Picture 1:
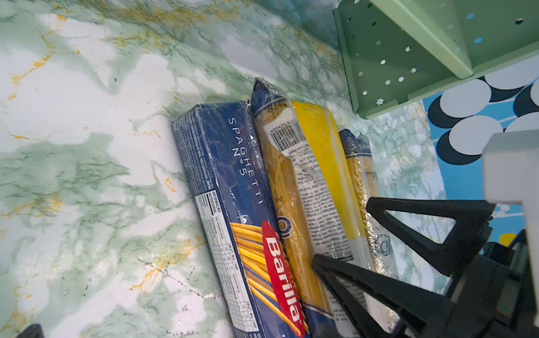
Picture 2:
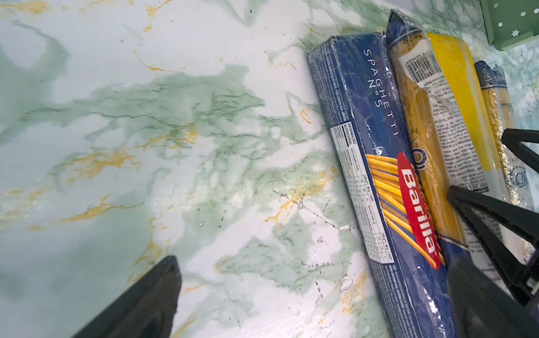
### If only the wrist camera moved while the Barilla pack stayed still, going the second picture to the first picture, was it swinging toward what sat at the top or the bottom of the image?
the top

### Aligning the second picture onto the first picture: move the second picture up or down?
down

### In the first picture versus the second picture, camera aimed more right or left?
right

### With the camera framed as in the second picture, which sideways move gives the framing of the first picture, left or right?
right

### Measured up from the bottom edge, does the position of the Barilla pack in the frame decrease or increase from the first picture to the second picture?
increase

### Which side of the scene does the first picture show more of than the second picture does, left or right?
right

